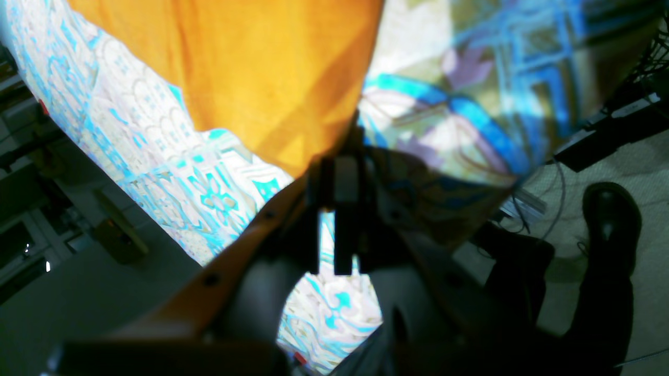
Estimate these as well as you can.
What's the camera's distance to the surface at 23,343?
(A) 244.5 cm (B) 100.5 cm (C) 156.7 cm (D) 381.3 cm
(C)
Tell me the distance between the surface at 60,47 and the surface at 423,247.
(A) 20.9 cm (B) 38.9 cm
(B)
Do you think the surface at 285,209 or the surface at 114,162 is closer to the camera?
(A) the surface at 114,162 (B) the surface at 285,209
(B)
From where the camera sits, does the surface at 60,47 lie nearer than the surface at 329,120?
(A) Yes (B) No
(B)
